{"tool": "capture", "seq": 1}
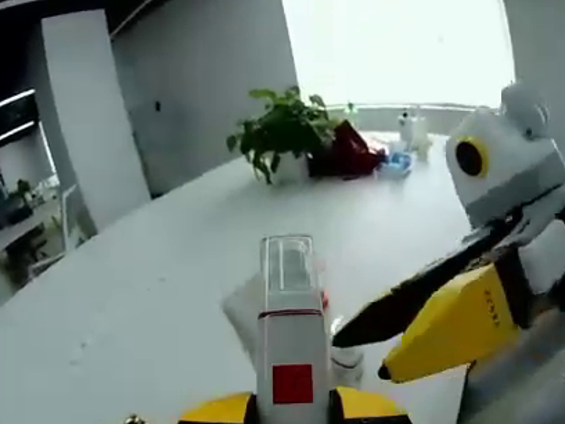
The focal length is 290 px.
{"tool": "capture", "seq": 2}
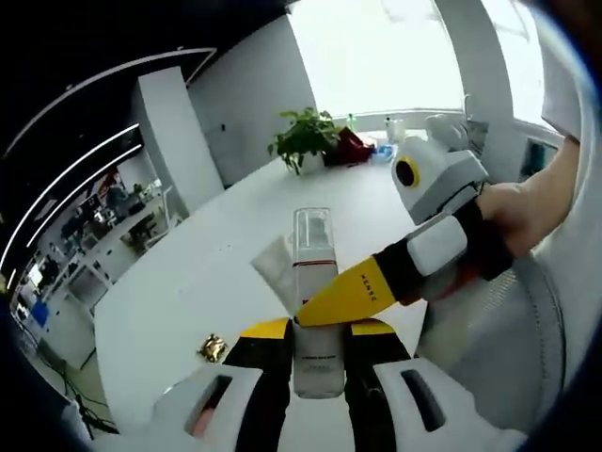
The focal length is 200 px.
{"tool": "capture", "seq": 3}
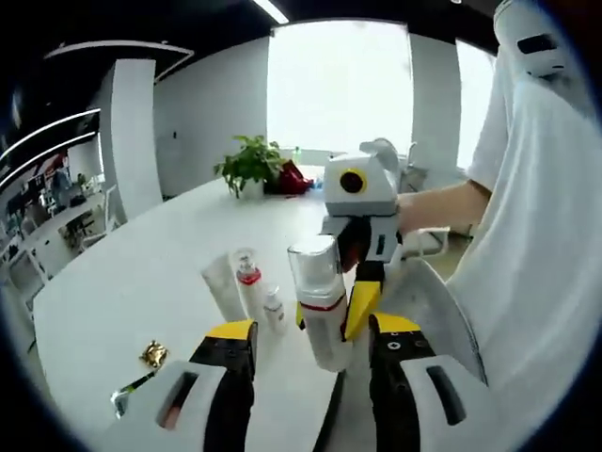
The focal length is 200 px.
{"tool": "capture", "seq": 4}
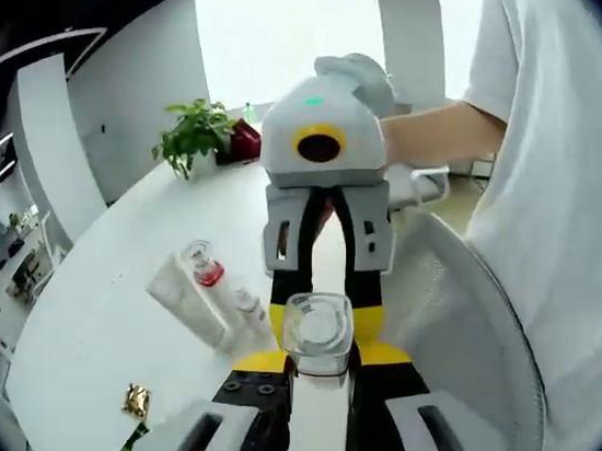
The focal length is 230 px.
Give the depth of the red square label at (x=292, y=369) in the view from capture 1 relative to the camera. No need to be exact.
94 mm.

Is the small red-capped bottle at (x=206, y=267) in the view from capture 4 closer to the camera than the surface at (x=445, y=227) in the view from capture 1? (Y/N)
Y.

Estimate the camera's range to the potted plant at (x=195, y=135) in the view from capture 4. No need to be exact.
806 mm.

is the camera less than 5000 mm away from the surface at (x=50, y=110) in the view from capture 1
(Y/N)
Y.

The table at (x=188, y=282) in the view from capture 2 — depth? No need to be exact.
524 mm.

